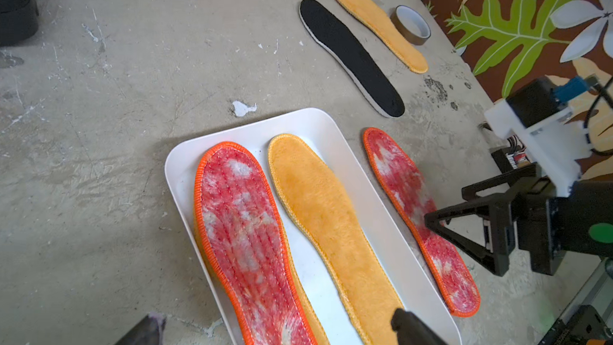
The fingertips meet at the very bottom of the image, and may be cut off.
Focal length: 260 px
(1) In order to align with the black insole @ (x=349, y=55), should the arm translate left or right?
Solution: Right.
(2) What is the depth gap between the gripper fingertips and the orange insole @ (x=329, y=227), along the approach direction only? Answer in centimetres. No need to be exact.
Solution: Approximately 16 centimetres.
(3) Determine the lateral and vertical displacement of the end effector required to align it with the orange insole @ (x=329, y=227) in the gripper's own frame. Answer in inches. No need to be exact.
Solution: Right: 2 inches; down: 3 inches.
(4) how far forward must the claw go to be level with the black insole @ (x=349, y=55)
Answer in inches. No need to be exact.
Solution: Approximately 15 inches.
